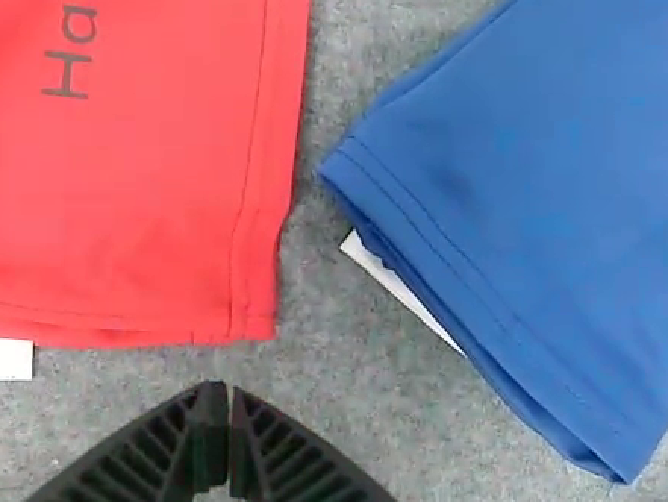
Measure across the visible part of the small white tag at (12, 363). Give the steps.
Actual size ≈ 1.4 cm
Endpoints: (12, 340), (12, 379)
Apparent size = 379 - 340 = 39 px
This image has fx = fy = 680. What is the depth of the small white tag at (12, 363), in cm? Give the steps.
Distance = focal length * actual size / apparent size = 680 * 1.4 / 39 = 24.4 cm
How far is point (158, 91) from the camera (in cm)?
25.4
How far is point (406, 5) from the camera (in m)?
0.264
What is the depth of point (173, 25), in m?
0.254
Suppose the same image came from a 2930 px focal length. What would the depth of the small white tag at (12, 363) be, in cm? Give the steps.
Distance = focal length * actual size / apparent size = 2930 * 1.4 / 39 = 105.2 cm
